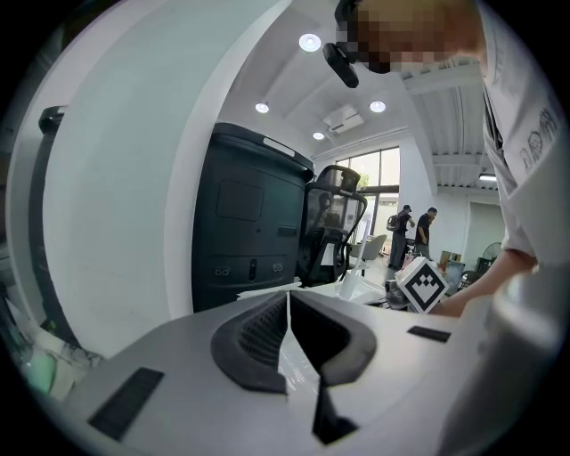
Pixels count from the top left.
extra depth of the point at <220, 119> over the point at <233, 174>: 353 cm
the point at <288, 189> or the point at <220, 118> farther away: the point at <220, 118>
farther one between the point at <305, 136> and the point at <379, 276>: the point at <305, 136>
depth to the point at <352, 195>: 80 cm
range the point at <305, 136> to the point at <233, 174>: 625 cm
